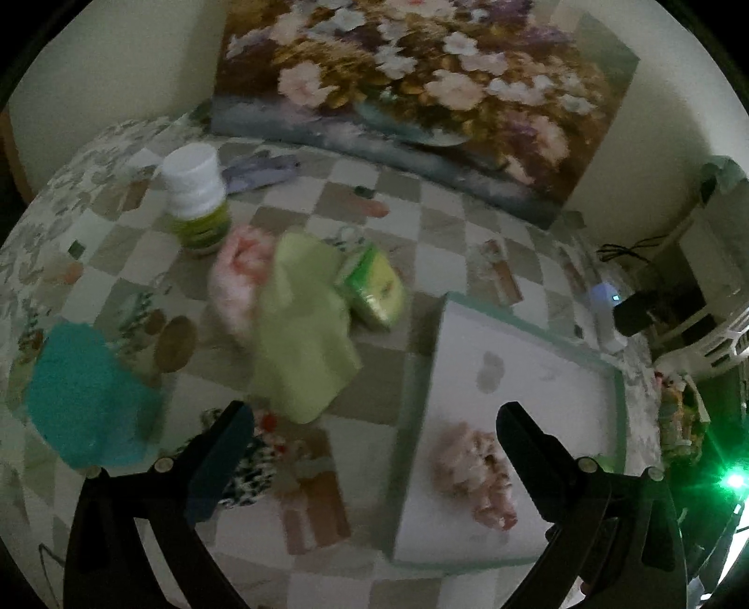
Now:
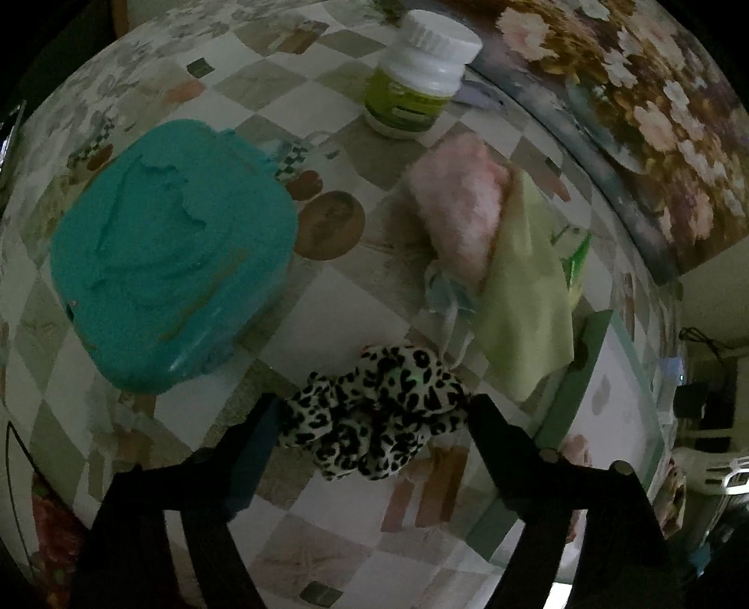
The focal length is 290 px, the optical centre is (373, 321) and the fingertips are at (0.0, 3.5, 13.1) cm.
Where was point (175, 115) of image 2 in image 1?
[70, 298]
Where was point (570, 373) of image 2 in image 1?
[424, 371]
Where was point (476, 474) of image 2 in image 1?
[354, 493]
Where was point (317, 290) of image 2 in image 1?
[179, 391]
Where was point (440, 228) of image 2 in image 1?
[222, 319]
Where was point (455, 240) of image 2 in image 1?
[228, 325]
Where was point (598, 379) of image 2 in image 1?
[477, 360]
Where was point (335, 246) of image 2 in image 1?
[183, 357]
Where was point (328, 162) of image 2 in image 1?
[166, 297]
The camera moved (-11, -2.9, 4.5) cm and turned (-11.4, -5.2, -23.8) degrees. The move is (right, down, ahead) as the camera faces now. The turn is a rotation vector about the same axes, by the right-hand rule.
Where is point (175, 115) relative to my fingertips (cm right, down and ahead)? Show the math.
Same point in image 1: (70, 298)
Lens distortion: too large to triangulate
Estimated depth ≈ 14.2 cm
Right of the camera ≈ -15.6 cm
Down from the camera ≈ -16.3 cm
From the fingertips = (right, down, depth) - fingertips = (-15.6, -16.3, 14.2) - (0.0, 3.5, 13.1) = (-15.6, -19.8, 1.1) cm
Between the fingers? no
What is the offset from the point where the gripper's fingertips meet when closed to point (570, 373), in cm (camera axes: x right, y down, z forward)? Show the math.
Same point in image 1: (424, 371)
Lens distortion: too large to triangulate
Estimated depth ≈ 19.8 cm
Right of the camera ≈ 16.5 cm
Down from the camera ≈ 4.3 cm
From the fingertips = (right, down, depth) - fingertips = (16.5, 4.3, 19.8) - (0.0, 3.5, 13.1) = (16.5, 0.8, 6.7) cm
Between the fingers? no
